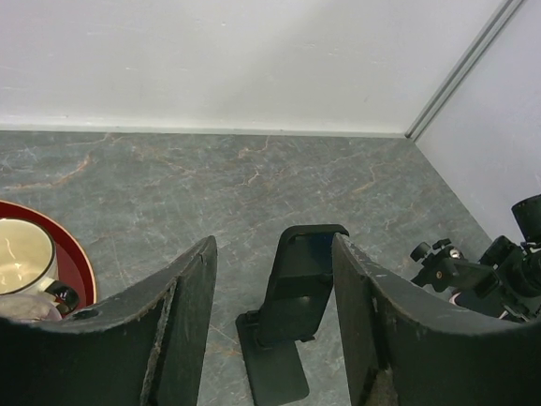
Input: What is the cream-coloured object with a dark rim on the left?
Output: It looks like a cup.
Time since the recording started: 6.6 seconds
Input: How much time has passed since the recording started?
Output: 6.6 seconds have passed since the recording started.
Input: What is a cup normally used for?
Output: A cup is normally used for holding drinks.
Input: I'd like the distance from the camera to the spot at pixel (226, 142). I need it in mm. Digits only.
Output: 703
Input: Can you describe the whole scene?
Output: A dark two-fingered gripper reaches over a grey, marbled surface with pale walls behind it. A dark, hinged-looking object sits between the fingers, with a red round dish holding a cream-coloured item on the left. Part of a black mechanical device shows on the right.
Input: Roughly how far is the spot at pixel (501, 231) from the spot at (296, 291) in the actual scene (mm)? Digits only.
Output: 639
